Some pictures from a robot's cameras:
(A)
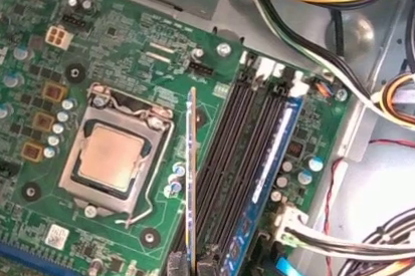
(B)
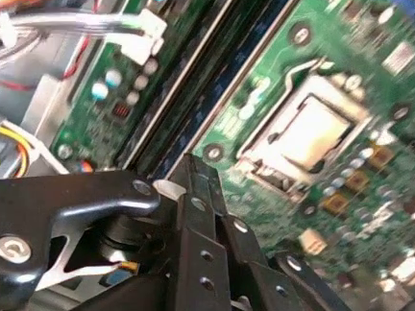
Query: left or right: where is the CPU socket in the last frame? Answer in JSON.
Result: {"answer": "right"}
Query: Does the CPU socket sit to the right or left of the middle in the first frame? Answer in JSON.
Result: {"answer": "left"}
